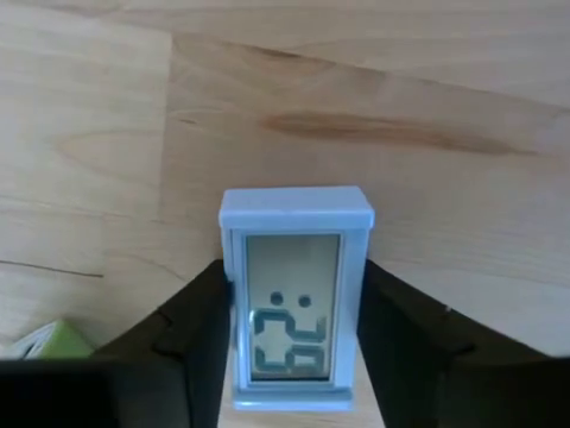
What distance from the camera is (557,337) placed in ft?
0.37

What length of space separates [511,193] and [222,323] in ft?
0.24

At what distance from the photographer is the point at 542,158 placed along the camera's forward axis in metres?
0.09

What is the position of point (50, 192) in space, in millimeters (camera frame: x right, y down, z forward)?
(-55, -5, 86)

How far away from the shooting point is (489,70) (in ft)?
0.28

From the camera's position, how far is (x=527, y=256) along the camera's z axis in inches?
3.99

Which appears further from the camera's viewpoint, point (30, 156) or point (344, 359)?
point (344, 359)

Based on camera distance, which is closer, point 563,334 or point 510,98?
point 510,98

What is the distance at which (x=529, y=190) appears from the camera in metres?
0.10

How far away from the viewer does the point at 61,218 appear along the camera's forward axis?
0.291ft

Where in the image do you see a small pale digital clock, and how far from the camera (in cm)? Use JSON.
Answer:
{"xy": [296, 296], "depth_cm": 9.8}

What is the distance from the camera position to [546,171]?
9.4cm

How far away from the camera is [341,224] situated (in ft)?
0.29

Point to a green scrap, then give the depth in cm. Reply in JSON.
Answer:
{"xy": [56, 340], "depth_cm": 9.8}

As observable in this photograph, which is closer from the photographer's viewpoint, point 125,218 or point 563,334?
point 125,218

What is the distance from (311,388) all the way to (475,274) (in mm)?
53

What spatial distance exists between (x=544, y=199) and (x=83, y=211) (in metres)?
0.11

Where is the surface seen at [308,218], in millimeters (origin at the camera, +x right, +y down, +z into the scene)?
(5, 1, 87)
